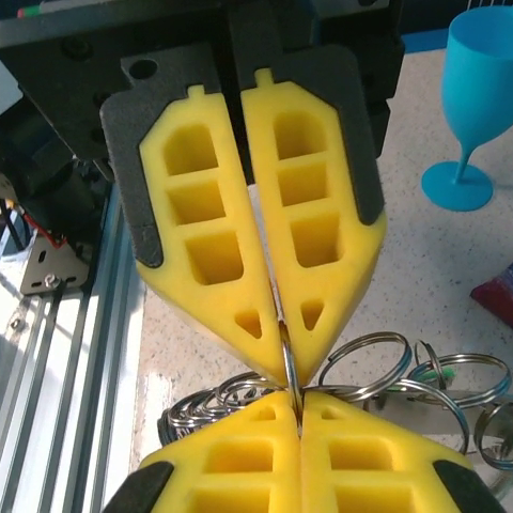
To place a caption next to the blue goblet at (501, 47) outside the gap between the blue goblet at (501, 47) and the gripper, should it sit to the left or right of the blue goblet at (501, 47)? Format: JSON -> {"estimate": "right"}
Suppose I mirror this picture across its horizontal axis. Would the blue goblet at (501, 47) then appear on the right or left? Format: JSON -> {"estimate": "right"}
